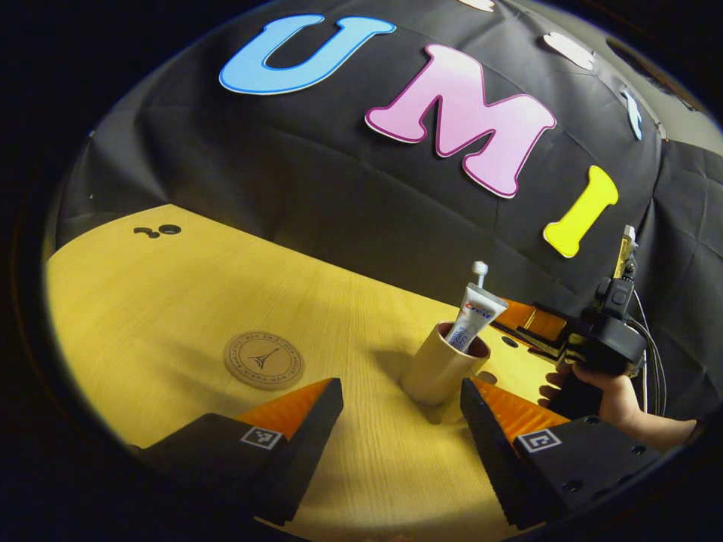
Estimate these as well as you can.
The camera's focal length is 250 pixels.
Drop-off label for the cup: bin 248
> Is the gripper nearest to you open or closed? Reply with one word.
Open
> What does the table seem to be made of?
The table seems to be made of light-coloured wood or a wood-look material.
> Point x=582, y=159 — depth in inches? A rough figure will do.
14 inches.
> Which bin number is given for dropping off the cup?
The cup's drop-off label says bin 248.
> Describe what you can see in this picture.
A cup holding a tube of toothpaste stands on a yellowish wooden table with a round coaster, while a person's hand holds a second gripper at the right and large colourful letters hang on a black backdrop.
